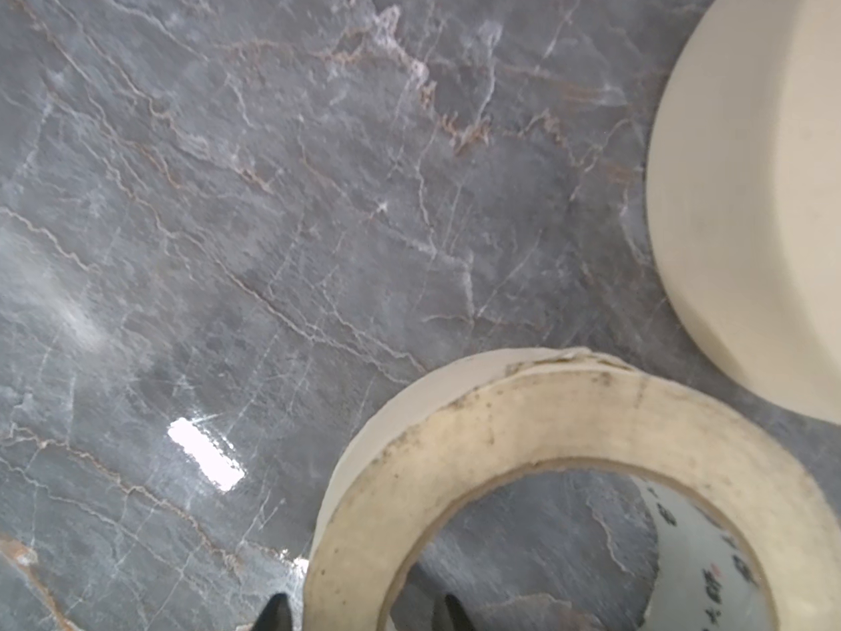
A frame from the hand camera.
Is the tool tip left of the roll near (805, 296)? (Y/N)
Y
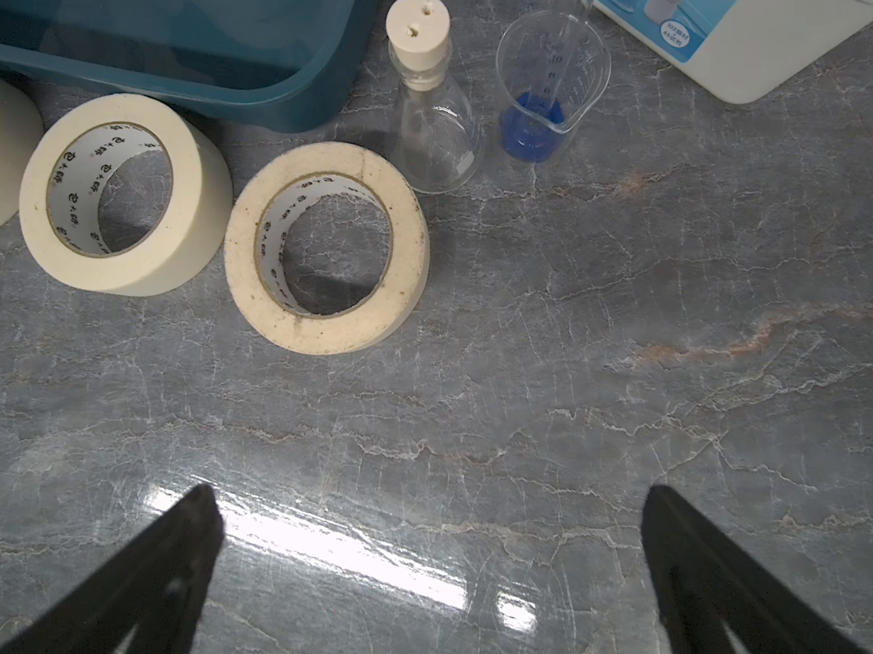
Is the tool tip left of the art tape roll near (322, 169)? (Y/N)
N
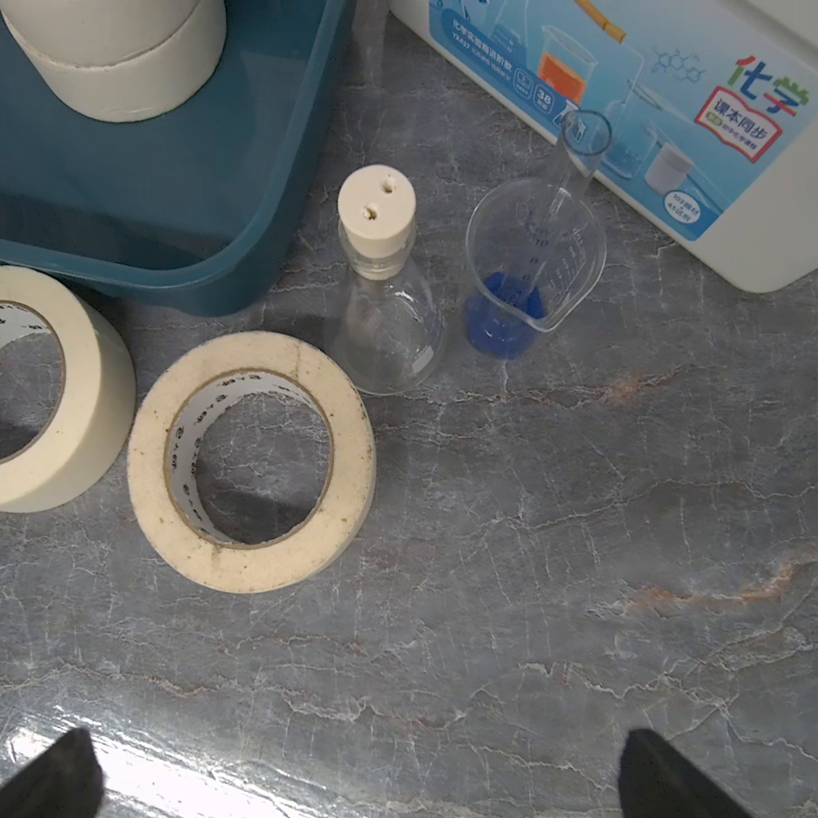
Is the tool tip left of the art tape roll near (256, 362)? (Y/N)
N
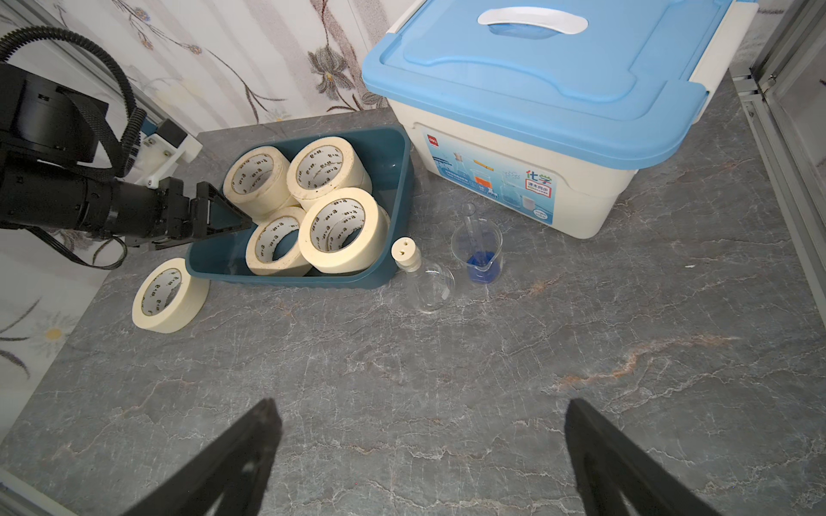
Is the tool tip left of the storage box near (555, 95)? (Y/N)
Y
